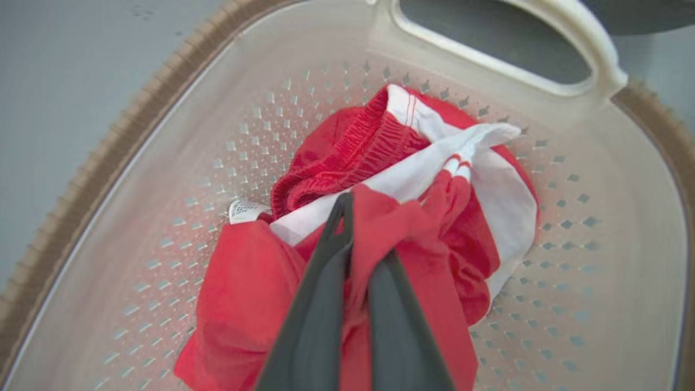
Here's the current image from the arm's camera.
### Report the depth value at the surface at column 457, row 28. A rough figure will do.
30 cm.

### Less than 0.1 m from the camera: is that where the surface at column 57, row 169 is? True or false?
False.

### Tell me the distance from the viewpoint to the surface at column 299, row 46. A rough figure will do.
13 cm.

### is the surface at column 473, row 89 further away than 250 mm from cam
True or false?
False.

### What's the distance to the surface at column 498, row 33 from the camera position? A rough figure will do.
30 cm.

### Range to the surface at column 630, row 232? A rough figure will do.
13 cm.

